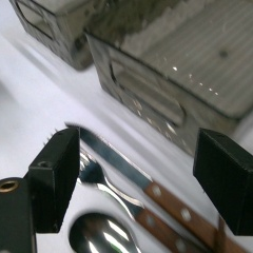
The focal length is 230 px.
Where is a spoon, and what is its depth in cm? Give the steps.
Location: (102, 237)
Opposite edges: (70, 232), (129, 232)
Size in the image = 129 - 70 = 59 px
Actual size: about 4.4 cm
Depth = focal length * actual size / size in the image = 230 * 4.4 / 59 = 17.2 cm
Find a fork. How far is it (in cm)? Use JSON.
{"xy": [102, 185], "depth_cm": 20.0}
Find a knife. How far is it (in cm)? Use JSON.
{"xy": [129, 171], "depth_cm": 20.0}
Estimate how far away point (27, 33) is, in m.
0.351
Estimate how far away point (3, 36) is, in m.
0.359
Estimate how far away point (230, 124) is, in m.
0.136
